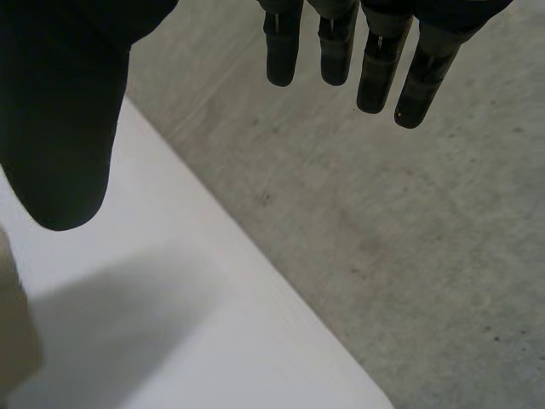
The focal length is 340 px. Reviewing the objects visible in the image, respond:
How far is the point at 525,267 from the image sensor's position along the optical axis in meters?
0.528

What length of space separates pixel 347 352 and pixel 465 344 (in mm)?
198

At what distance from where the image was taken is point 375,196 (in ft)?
1.860

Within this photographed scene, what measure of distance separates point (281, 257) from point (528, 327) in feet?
1.366

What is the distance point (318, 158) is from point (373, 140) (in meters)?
0.096

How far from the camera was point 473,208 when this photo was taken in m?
0.536

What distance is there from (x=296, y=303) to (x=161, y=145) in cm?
37.2

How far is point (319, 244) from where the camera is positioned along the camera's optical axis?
59.7cm

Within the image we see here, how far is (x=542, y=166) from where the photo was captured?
50.9 cm

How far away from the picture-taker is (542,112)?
0.501 meters

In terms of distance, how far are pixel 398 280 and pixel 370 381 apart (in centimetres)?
19.0

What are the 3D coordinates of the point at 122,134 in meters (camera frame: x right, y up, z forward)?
(-0.233, 0.107, 0.529)

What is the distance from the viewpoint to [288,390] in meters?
0.432

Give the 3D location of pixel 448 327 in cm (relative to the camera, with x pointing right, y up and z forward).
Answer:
(30.3, -21.4, 56.4)

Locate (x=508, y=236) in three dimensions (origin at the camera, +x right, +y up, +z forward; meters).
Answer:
(0.381, -0.055, 0.529)

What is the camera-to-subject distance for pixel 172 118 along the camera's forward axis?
0.630m

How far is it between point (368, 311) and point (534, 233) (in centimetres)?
28.9

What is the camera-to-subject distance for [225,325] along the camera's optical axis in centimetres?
42.5
